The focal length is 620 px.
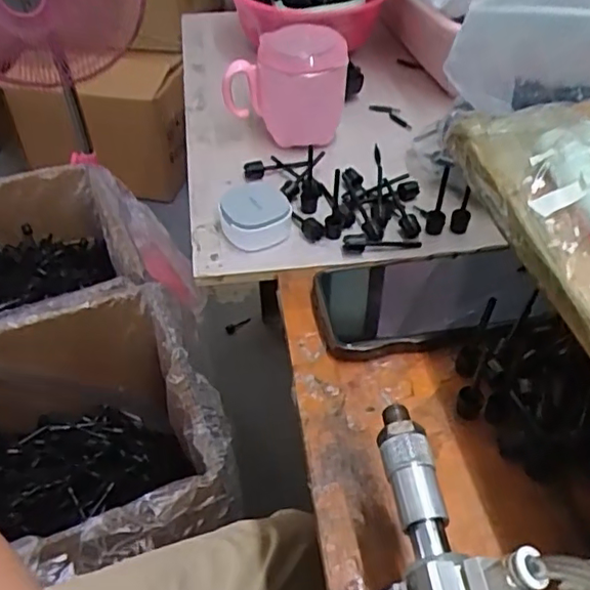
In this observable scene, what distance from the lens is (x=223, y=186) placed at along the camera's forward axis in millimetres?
540

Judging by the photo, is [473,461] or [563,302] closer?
[563,302]

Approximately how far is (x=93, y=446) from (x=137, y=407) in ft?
0.270

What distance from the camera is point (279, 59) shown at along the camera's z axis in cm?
53.6

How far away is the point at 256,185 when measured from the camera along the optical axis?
52.6cm

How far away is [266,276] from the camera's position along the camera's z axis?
48.4 cm

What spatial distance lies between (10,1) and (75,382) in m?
0.588

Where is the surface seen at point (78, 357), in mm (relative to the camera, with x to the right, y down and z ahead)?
(-294, 86, 838)

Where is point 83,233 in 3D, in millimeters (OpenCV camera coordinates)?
(-381, -112, 1110)

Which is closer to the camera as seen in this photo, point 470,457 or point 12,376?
point 470,457

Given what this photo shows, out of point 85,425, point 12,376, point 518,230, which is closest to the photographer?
point 518,230

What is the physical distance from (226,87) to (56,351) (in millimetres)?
455

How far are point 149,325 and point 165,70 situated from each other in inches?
28.84

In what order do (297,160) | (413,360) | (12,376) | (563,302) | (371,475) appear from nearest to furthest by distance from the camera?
(563,302) → (371,475) → (413,360) → (297,160) → (12,376)

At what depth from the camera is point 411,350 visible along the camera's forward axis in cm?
41.4

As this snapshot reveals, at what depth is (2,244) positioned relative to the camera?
1.049 metres

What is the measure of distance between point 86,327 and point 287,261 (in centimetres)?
43.4

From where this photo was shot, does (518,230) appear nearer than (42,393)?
Yes

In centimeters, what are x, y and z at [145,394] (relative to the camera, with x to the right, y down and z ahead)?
(-21.7, 14.5, 89.8)

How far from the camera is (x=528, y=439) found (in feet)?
1.188

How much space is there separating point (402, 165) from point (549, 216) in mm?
273

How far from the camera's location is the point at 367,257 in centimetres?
48.4

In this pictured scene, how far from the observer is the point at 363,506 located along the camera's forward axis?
1.137ft
